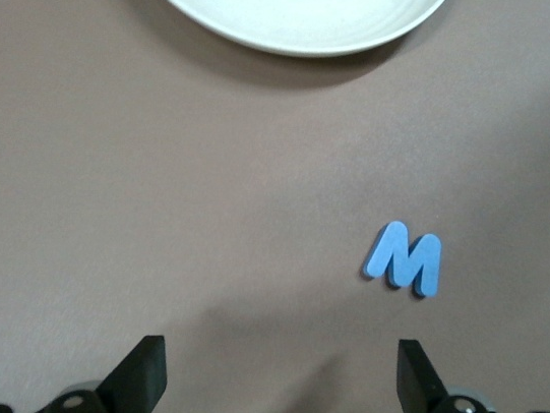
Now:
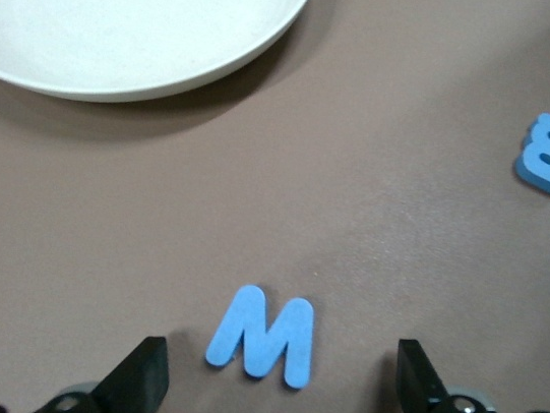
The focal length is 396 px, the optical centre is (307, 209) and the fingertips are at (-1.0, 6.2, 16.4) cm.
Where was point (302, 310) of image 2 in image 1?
[433, 243]
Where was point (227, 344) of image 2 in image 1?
[382, 262]
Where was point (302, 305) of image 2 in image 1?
[433, 239]
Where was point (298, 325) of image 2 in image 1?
[430, 253]
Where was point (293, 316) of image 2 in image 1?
[427, 247]
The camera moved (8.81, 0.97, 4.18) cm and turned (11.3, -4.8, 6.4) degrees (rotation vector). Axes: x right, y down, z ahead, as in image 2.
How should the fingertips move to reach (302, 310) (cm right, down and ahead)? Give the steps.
Same point in image 1: (433, 243)
Lens distortion: small
Without the rotation = (433, 243) rotated by (-11.3, 4.8, -6.4) degrees = (484, 309)
Disparity in x = 484 - 302 = 182 px
Pixels from centre = 484 - 307 = 177 px
Depth = (focal length * move right - pixels from centre * move ahead) / disparity = (396 * 8.81 - 177 * 4.18) / 182 = (3488.76 - 739.86) / 182 = 2748.9 / 182 = 15.1 cm
Right of the camera = (x - centre x) * depth / focal length = (302 - 307) * 15.1 / 396 = -0.2 cm
Down from the camera = (y - centre y) * depth / focal length = (310 - 209) * 15.1 / 396 = 3.9 cm
From the fingertips = (right, down, depth) - fingertips = (-0.2, 3.9, 15.1) - (-1.0, 6.2, 16.4) = (0.8, -2.3, -1.3) cm
Between the fingers? no
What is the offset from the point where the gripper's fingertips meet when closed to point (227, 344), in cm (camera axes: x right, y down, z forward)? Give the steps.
Same point in image 1: (382, 262)
Lens distortion: small
Without the rotation = (382, 262) rotated by (-11.3, 4.8, -6.4) degrees = (432, 335)
Disparity in x = 432 - 227 = 205 px
Pixels from centre = 432 - 307 = 125 px
Depth = (focal length * move right - pixels from centre * move ahead) / disparity = (396 * 8.81 - 125 * 4.18) / 205 = (3488.76 - 522.5) / 205 = 2966.26 / 205 = 14.5 cm
Right of the camera = (x - centre x) * depth / focal length = (227 - 307) * 14.5 / 396 = -2.9 cm
Down from the camera = (y - centre y) * depth / focal length = (344 - 209) * 14.5 / 396 = 4.9 cm
From the fingertips = (right, down, depth) - fingertips = (-2.9, 4.9, 14.5) - (-1.0, 6.2, 16.4) = (-1.9, -1.3, -1.9) cm
Between the fingers? maybe
